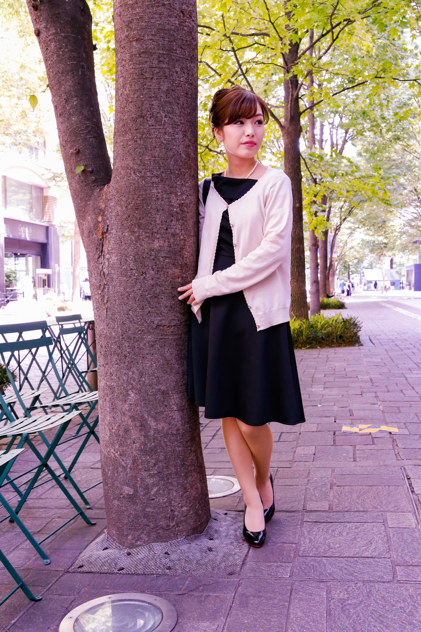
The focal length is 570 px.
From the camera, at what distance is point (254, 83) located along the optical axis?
13.8 metres

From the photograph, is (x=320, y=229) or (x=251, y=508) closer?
(x=251, y=508)

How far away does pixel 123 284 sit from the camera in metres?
2.79

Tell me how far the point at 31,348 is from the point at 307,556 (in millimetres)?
2521

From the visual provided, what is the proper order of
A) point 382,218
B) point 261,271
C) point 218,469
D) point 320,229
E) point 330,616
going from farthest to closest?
point 382,218 > point 320,229 > point 218,469 > point 261,271 > point 330,616

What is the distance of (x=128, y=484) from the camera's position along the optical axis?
2.80m

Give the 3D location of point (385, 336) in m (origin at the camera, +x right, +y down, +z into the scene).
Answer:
(3.79, 0.45, 12.40)

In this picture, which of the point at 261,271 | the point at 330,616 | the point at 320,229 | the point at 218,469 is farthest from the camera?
the point at 320,229

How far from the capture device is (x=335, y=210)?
25.3 meters

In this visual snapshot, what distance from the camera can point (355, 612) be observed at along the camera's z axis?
2.18m

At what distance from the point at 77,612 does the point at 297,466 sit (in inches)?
83.2

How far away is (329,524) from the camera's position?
3020mm

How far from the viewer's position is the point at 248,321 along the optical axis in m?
2.70

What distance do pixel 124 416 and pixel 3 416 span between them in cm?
268

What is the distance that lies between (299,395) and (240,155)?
1.20 m

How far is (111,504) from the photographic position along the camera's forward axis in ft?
9.39

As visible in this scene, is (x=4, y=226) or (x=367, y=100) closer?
(x=367, y=100)

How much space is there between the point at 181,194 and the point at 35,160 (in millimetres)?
36160

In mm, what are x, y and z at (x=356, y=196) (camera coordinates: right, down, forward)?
(4952, -4062, 19422)

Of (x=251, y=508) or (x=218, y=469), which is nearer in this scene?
(x=251, y=508)

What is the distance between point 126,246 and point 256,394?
3.10 feet

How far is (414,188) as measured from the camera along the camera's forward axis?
26.8 m

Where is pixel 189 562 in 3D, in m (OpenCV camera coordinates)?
(-0.10, 1.16, 2.69)
